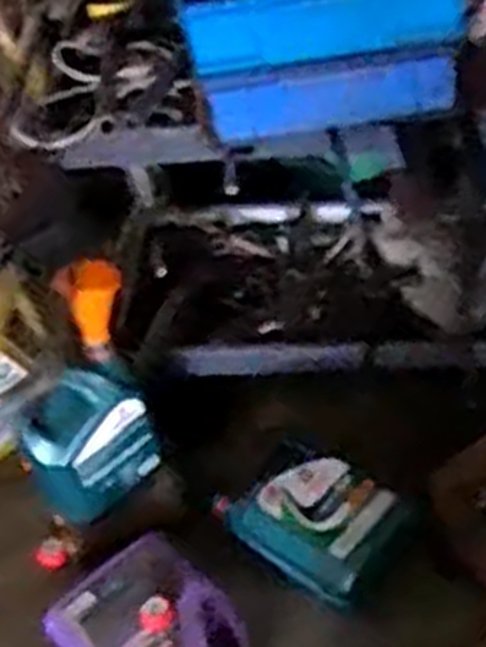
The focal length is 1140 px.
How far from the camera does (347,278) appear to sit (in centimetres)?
190.0

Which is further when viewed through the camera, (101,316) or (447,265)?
(447,265)

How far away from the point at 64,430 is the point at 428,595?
0.566 m

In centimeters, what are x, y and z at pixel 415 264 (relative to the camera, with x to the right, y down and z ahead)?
(28.2, -9.7, 185.7)

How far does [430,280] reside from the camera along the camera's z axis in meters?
1.849

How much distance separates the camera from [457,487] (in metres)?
1.628

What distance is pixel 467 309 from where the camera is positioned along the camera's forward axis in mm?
1814

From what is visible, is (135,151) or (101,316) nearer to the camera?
(101,316)

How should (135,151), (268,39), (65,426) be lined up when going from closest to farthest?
(268,39) → (65,426) → (135,151)

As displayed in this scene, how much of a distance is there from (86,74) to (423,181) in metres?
0.549

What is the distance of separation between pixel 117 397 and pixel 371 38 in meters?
0.585

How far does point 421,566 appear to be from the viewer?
1620mm

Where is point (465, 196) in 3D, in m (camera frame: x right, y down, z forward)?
(0.344, -0.197, 1.764)

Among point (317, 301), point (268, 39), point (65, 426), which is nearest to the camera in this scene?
point (268, 39)

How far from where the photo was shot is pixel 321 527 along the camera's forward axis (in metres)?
1.545

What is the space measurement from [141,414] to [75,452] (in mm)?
105

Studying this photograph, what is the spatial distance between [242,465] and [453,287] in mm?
443

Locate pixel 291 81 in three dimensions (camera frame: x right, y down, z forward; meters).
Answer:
(0.057, -0.275, 1.326)

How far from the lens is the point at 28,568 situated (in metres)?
1.786

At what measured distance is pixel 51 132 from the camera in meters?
1.494

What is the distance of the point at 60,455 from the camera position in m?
1.547

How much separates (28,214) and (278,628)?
27.24 inches

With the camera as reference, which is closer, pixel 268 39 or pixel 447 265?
pixel 268 39
